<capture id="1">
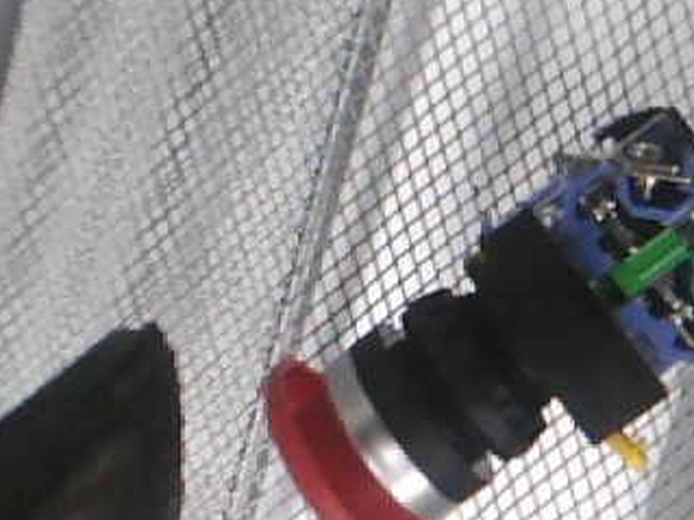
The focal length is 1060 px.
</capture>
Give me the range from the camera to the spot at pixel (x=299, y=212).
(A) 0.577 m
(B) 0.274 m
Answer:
B
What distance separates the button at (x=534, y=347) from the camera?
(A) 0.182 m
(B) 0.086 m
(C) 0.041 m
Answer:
A
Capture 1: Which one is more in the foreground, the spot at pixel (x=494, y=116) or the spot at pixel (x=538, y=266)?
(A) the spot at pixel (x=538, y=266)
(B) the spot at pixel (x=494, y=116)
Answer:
A
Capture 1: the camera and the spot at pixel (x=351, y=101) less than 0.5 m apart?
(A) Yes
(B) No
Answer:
A
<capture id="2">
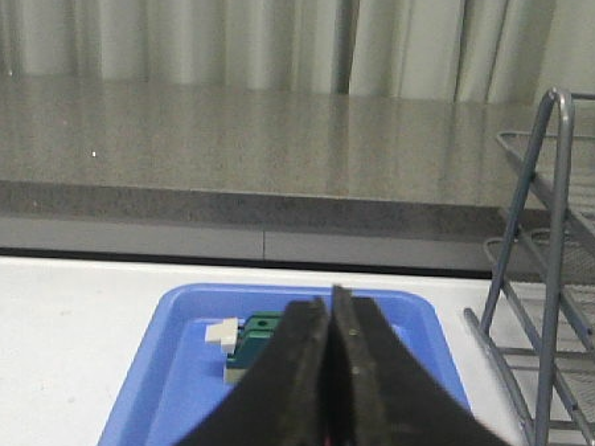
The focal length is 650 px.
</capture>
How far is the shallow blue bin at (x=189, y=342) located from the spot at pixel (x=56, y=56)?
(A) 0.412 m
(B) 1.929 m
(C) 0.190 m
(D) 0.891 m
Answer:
D
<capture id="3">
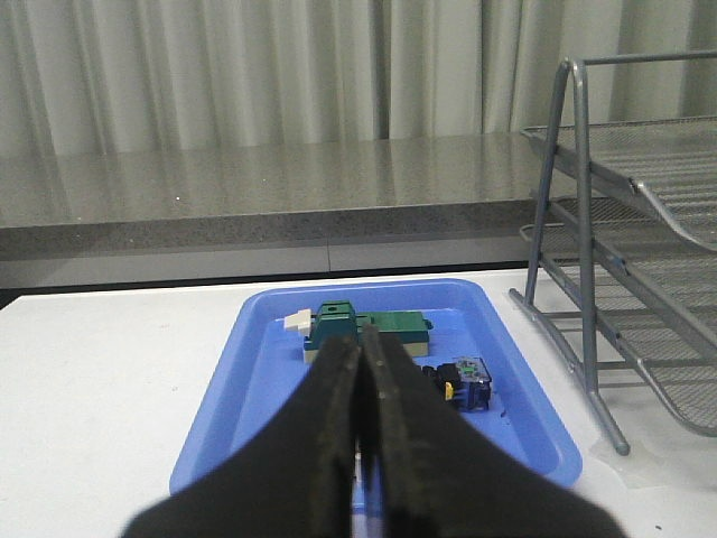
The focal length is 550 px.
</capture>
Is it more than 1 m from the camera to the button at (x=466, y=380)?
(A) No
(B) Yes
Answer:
A
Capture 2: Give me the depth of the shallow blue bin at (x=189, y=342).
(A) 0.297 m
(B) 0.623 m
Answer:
B
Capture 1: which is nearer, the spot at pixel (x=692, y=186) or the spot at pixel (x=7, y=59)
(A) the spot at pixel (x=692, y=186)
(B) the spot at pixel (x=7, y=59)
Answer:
B
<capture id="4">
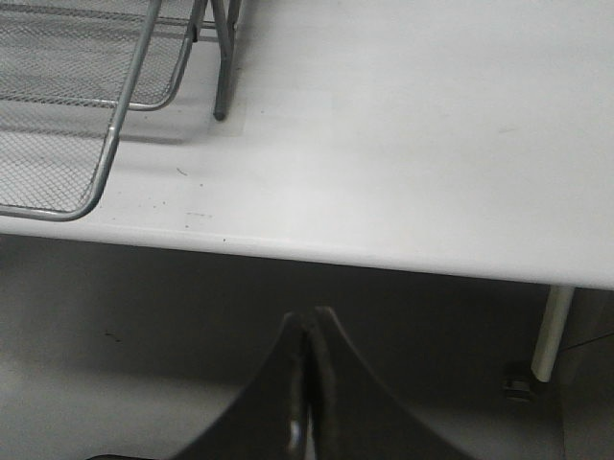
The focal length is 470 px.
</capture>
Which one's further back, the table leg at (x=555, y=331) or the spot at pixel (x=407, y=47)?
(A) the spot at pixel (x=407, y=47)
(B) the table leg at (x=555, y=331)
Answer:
B
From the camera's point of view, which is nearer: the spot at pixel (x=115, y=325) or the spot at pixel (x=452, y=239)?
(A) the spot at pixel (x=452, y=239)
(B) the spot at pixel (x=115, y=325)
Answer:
A
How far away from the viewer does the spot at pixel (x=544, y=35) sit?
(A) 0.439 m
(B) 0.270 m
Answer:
A
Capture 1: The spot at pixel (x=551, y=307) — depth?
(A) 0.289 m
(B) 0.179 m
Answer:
B
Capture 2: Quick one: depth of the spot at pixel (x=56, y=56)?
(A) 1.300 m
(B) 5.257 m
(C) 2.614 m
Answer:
A
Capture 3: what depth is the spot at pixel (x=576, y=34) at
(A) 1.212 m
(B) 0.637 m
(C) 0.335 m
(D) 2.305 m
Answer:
A
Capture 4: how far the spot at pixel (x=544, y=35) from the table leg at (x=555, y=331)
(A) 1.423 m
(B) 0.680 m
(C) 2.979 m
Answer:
B
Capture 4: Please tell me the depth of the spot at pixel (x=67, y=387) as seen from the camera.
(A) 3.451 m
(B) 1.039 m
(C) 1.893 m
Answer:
B
